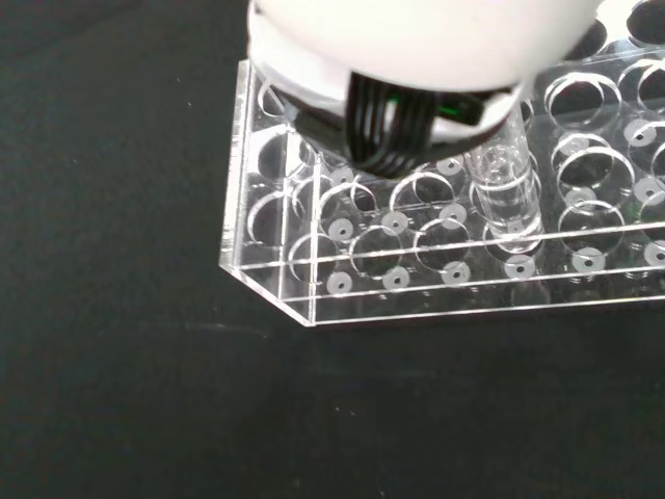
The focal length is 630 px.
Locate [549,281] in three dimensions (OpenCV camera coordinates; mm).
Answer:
(81, 12, 241)

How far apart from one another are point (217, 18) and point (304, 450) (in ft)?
0.772

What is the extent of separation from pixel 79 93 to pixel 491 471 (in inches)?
11.69

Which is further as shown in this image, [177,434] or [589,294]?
[177,434]

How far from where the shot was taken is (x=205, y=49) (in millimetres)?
345

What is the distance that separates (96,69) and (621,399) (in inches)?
12.55

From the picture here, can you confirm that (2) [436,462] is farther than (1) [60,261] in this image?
No

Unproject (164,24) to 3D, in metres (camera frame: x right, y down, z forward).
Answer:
(-0.097, -0.128, 0.362)

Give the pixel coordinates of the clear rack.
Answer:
(435,228)

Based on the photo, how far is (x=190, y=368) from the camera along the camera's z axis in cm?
27.9

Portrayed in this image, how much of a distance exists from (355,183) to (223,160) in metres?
0.075

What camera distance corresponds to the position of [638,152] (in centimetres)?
24.5

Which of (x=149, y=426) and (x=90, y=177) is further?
(x=90, y=177)

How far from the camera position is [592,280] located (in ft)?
0.774

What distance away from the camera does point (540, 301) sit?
0.785 feet

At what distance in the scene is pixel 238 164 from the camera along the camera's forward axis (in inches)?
8.55

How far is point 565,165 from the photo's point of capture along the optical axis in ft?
0.827

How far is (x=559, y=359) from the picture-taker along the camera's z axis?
23.1cm
